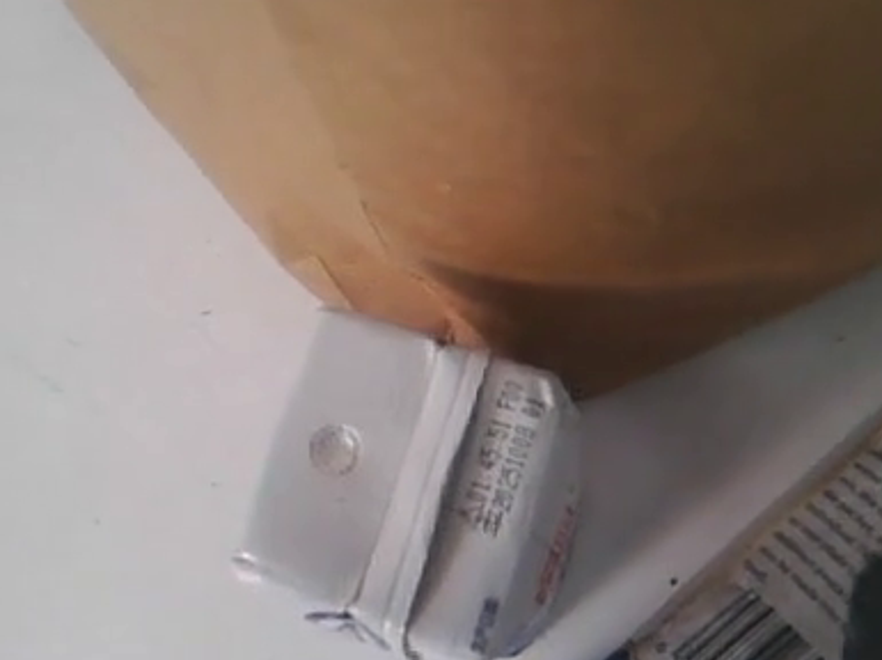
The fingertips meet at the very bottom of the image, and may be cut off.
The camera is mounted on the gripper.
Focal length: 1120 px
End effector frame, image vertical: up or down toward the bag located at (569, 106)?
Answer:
Up
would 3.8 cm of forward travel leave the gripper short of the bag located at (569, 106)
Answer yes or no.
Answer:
No
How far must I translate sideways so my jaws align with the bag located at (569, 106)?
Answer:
Right by 1.6 cm
